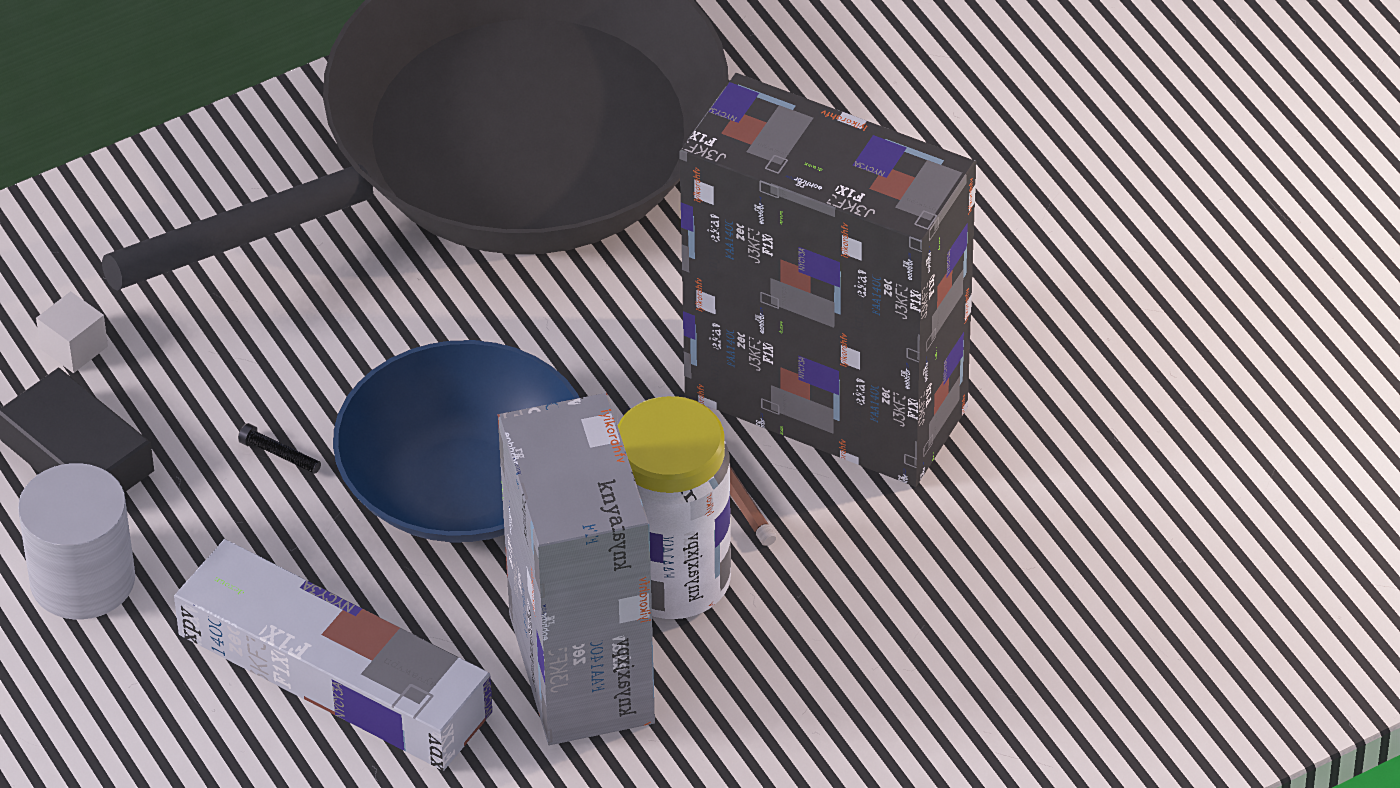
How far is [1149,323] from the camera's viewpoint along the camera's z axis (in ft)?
11.12

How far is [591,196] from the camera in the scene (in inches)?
135.94

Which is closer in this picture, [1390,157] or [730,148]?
[730,148]

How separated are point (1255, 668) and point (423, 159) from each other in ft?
1.99

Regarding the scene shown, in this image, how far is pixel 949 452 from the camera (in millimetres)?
3326

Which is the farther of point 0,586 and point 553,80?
point 553,80

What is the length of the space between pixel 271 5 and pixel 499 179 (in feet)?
1.34

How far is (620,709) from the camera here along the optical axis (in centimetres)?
318.4

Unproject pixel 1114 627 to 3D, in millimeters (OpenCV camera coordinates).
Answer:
(230, 129, 3242)

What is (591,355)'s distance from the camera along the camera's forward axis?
3377mm

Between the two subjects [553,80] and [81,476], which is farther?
[553,80]

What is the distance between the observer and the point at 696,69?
349.1cm

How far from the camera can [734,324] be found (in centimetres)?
328.3

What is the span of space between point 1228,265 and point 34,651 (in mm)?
732

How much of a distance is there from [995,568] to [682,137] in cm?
37.2

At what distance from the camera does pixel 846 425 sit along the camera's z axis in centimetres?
329.9

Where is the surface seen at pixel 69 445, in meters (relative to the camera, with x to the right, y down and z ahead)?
(-0.355, 0.029, 3.300)

